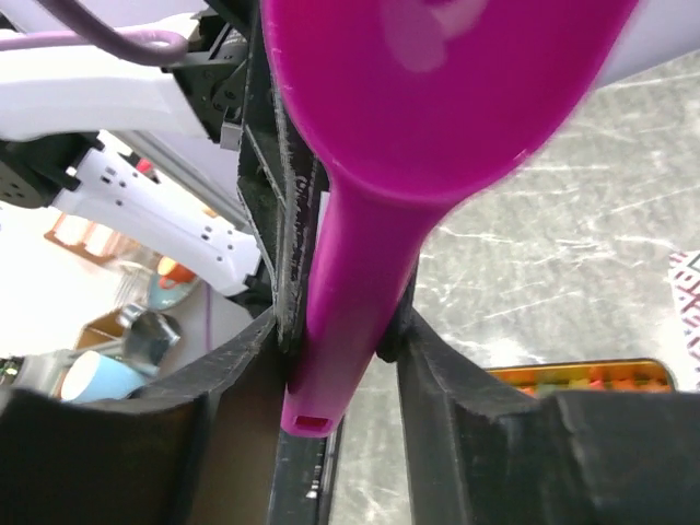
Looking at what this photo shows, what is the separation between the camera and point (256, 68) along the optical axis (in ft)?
0.453

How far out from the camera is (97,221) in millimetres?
405

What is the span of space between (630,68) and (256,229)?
0.582 metres

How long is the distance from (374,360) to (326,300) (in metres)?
0.427

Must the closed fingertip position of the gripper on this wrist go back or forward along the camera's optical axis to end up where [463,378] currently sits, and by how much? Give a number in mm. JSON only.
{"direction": "back", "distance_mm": 66}

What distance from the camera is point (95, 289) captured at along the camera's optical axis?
2027mm

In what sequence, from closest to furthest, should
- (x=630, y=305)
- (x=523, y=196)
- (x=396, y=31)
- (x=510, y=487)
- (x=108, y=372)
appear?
(x=510, y=487), (x=396, y=31), (x=630, y=305), (x=523, y=196), (x=108, y=372)

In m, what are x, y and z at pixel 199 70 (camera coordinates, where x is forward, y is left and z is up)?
(0.234, 0.087, 0.104)

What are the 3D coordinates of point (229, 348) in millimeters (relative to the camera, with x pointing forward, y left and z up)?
(102, 31, -21)

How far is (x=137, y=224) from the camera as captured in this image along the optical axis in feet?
1.365

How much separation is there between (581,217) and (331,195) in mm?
446

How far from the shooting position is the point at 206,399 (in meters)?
0.068

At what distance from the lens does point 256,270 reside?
19.18 inches

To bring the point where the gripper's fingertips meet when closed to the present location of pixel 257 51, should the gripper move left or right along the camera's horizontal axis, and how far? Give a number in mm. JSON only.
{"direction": "left", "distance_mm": 27}

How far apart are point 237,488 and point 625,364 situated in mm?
338

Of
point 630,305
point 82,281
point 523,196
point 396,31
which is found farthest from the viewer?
point 82,281

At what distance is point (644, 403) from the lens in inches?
1.30

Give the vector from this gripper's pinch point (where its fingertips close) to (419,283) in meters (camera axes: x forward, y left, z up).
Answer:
(0.388, -0.081, -0.011)

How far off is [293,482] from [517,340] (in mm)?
296

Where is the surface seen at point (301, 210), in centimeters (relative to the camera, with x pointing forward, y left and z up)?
(11.4, 1.5, 1.3)

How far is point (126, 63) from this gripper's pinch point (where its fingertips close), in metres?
0.221

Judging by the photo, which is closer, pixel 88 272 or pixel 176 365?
pixel 176 365

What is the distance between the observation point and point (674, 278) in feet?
1.224

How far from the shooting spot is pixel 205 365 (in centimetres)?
9.0

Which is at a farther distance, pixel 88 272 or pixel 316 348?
pixel 88 272

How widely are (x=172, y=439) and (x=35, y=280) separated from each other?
227.5 cm

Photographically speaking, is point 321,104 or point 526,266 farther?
point 526,266
